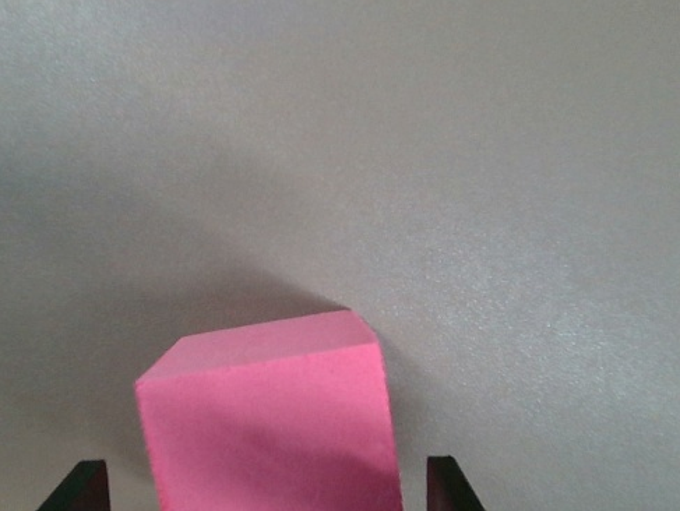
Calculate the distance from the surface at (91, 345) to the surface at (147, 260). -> 4 cm or so.
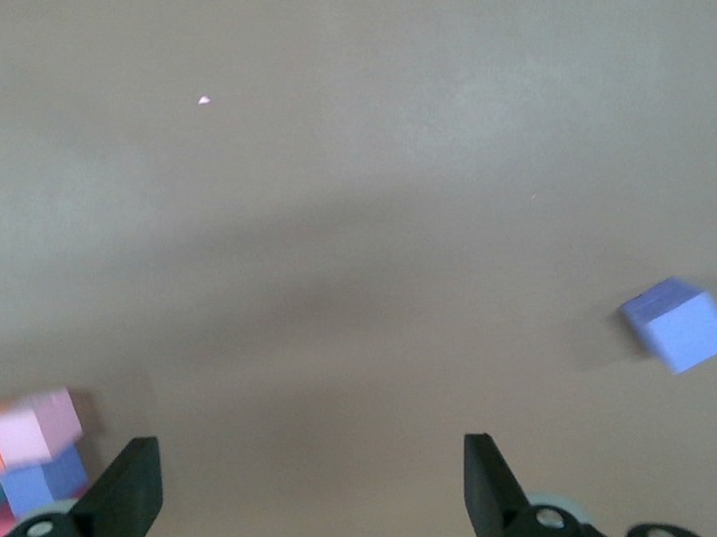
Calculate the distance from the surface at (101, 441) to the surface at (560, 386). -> 55 cm or so.
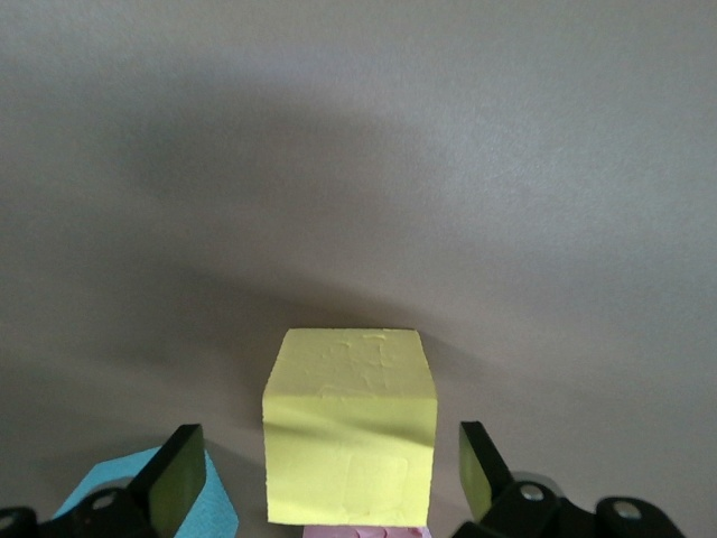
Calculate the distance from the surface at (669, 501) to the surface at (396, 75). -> 26 cm or so.
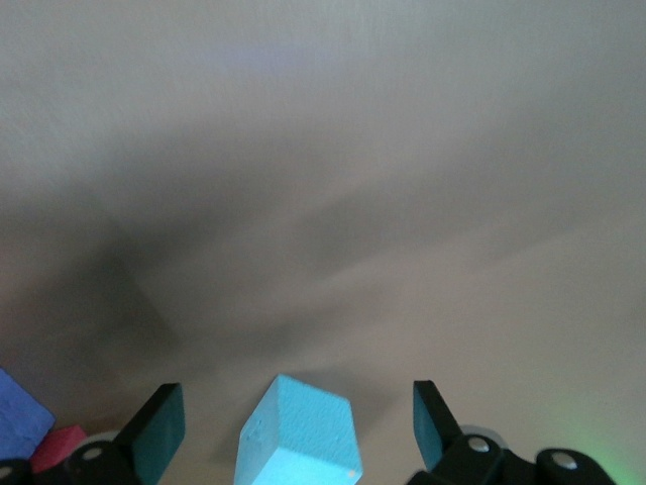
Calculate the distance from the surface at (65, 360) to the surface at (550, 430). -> 37 cm or so.
